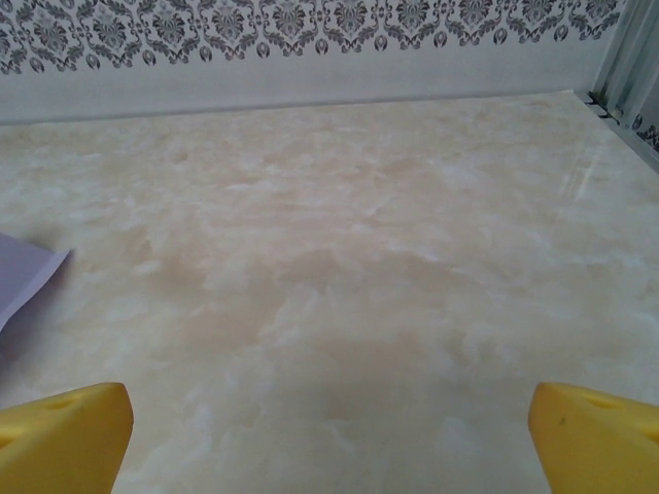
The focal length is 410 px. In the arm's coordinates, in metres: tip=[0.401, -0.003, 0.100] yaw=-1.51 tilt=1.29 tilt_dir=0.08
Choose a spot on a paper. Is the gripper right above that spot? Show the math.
Paper: at (28, 267)
Going straight down, the gripper lands: below the image
Offset right in the image ≈ -0.202 m
Offset up in the image ≈ 0.141 m
Image right, in the arm's axes = (cos(yaw), sin(yaw)) = (cos(-1.51), sin(-1.51)) = (0.061, -0.998)
Image up, in the arm's axes = (-sin(yaw), cos(yaw)) = (0.998, 0.061)
Move = offset right × image right + offset up × image up = -0.202 × (0.061, -0.998) + 0.141 × (0.998, 0.061) = (0.128, 0.210) m
Target = tip + move = (0.401, -0.003) + (0.128, 0.210) = (0.529, 0.207) m
Distance to move = √(0.128² + 0.210²) = 0.246 m
Lined up (within 0.02 m)? 0.246 ≥ 0.02, so no
